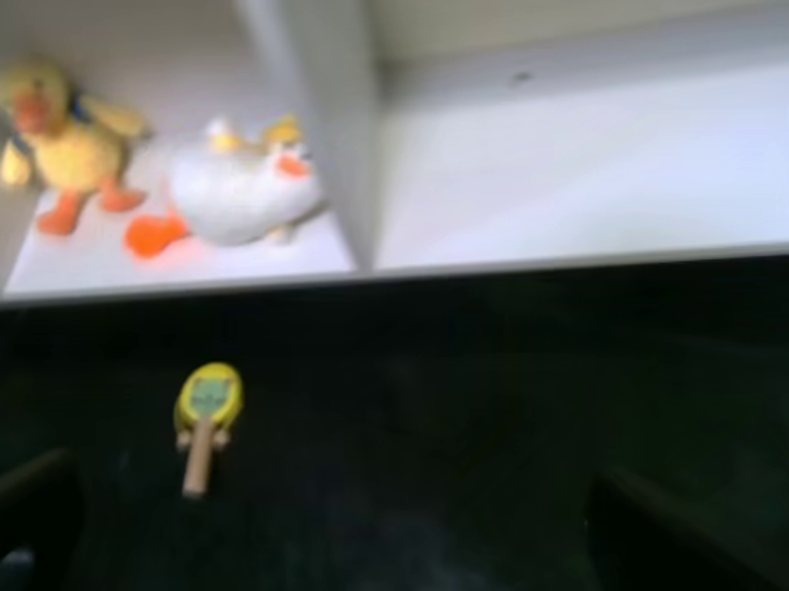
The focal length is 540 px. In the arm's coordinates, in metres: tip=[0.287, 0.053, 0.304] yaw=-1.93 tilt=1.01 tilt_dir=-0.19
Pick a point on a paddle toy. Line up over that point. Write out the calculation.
Paddle toy: pixel (209, 399)
Where the gripper would land: (458, 557)
Error right in the image ≈ -0.192 m
Error up in the image ≈ 0.116 m
Image right, in the arm's axes = (cos(yaw), sin(yaw)) = (cos(-1.93), sin(-1.93)) = (-0.352, -0.936)
Image up, in the arm's axes = (-sin(yaw), cos(yaw)) = (0.936, -0.352)
Move = error right · image right + error up · image up = -0.192 · (-0.352, -0.936) + 0.116 · (0.936, -0.352) = (0.176, 0.139) m
Goal = tip + move = (0.287, 0.053) + (0.176, 0.139) = (0.463, 0.192) m
Length of the move = √(0.176² + 0.139²) = 0.224 m
Lined up before the move (within 0.02 m)? 0.224 ≥ 0.02, so no
